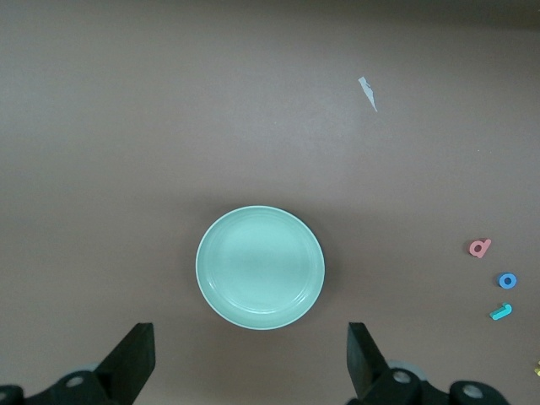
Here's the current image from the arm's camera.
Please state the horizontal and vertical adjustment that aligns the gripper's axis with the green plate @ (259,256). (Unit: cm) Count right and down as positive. -1.1, 4.9
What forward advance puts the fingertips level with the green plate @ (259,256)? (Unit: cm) 35.0
